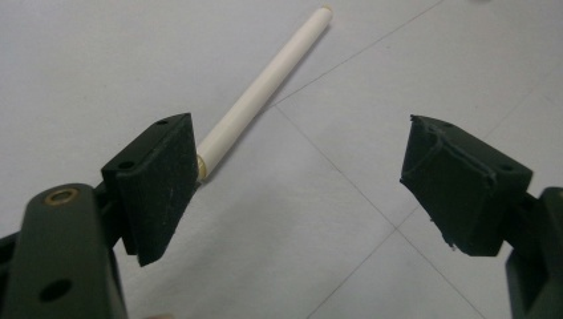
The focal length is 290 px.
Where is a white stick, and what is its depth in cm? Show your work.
Location: (266, 93)
Endpoints: (251, 83), (268, 97)
Size in pixels = √((268 − 251)² + (97 − 83)²) = 22 px
Physical size ≈ 1.2 cm
Distance from the camera = focal length × physical size / size in pixels = 290 × 1.2 / 22 = 15.8 cm
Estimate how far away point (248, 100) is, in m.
0.152
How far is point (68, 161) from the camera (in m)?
0.140
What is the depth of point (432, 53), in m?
0.190
